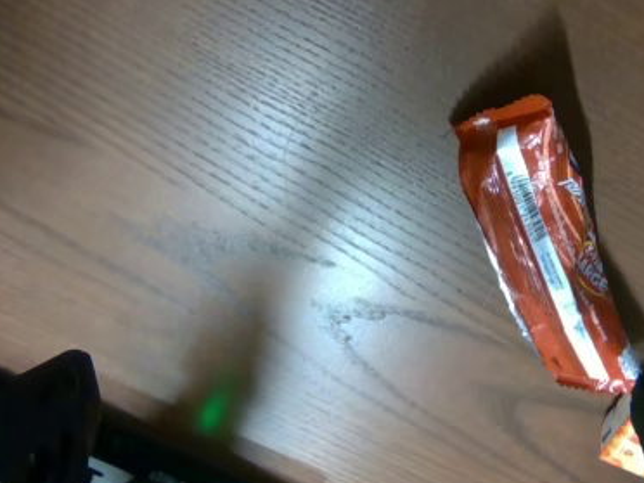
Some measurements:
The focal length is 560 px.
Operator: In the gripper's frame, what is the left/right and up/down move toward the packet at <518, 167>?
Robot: It's 0.065m to the right and 0.024m down in the gripper's frame.
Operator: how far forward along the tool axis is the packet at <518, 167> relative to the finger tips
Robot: 0.142m from the fingertips.
